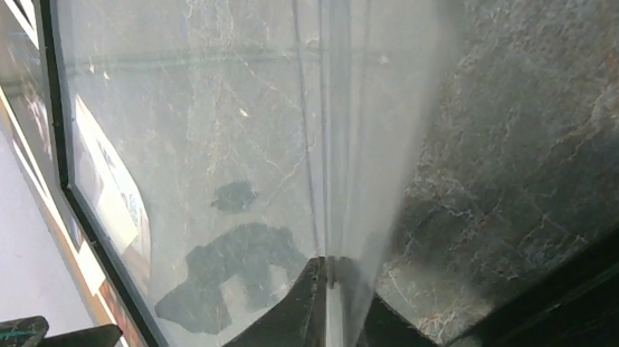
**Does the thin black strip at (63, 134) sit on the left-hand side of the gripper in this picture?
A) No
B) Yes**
B) Yes

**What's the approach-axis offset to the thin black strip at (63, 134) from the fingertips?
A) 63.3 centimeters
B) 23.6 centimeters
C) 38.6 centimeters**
B) 23.6 centimeters

